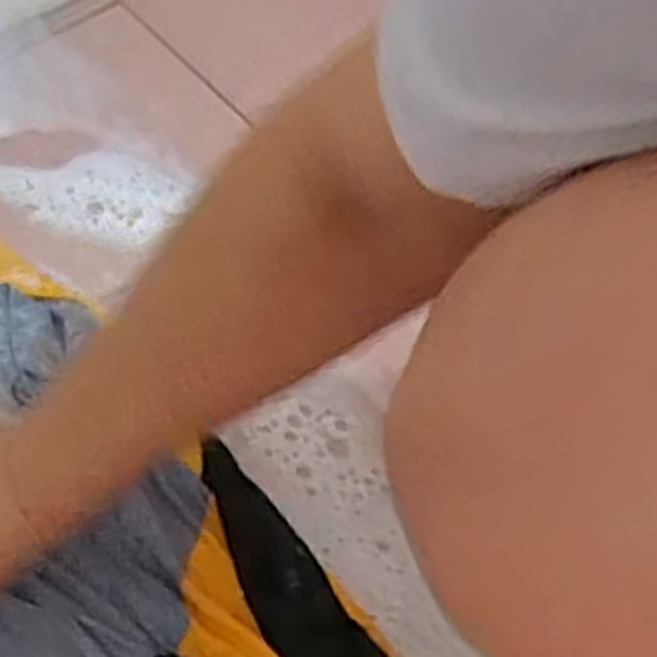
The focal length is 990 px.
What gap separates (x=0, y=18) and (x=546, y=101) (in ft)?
1.72

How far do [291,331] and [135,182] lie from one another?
11.89 inches

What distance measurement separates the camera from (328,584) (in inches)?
20.32

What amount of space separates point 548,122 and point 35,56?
0.50 metres

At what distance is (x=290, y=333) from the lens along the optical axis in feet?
1.22

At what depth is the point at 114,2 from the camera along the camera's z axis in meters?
0.71

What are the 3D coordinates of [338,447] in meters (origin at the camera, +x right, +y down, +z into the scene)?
(0.004, 0.067, 0.560)

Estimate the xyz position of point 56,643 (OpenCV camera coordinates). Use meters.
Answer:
(-0.134, 0.156, 0.465)

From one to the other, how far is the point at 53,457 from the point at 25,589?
0.10 m

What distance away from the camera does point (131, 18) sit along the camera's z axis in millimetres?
708

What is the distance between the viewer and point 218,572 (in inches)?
19.94

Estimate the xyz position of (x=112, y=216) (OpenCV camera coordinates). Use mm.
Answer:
(-137, -70, 614)

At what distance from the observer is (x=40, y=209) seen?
0.60 meters

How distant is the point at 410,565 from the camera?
20.89 inches

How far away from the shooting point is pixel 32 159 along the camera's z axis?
628 millimetres

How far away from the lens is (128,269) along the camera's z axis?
1.953ft

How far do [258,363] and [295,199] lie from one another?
67 mm
